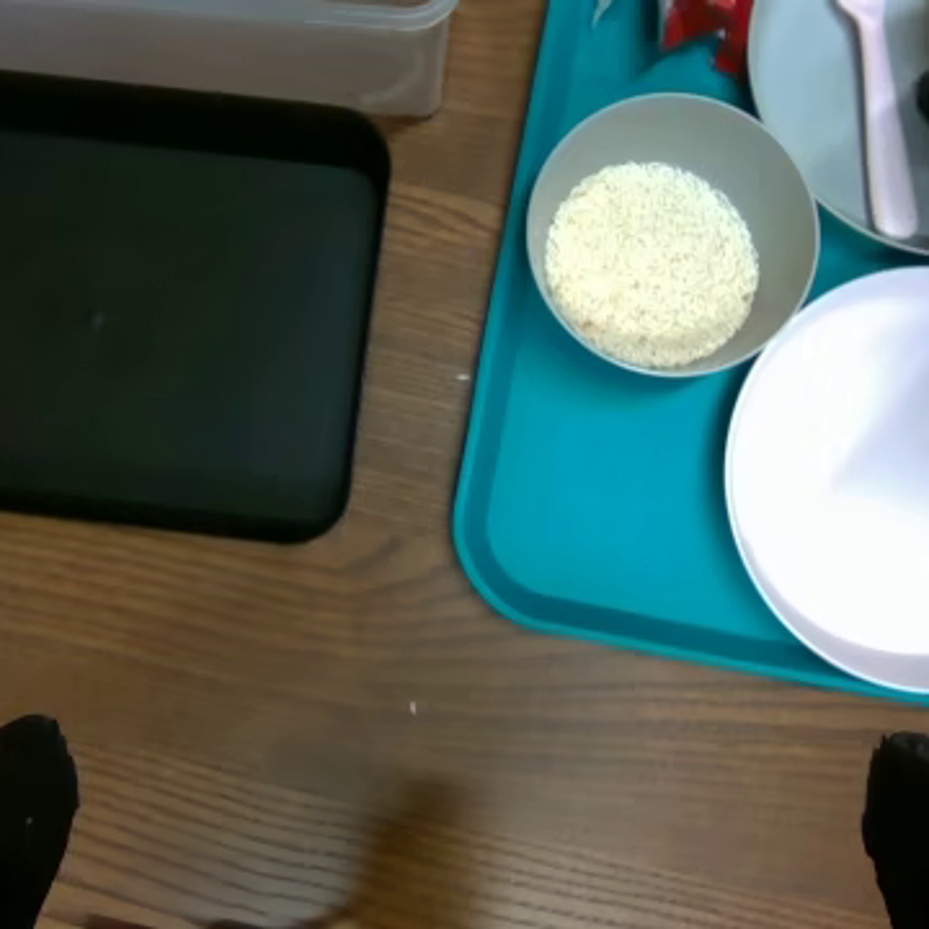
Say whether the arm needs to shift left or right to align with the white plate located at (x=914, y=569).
Should be right.

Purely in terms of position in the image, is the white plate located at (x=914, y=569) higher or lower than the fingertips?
In the image, the white plate located at (x=914, y=569) appears higher than the fingertips.

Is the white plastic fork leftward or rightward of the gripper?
Hmm, right.

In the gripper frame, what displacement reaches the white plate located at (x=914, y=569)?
Go 0.201 metres to the right, 0.136 metres down and 0.249 metres forward.

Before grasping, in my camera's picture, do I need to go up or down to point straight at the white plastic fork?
Up from the camera's view.

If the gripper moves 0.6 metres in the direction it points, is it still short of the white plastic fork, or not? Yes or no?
No

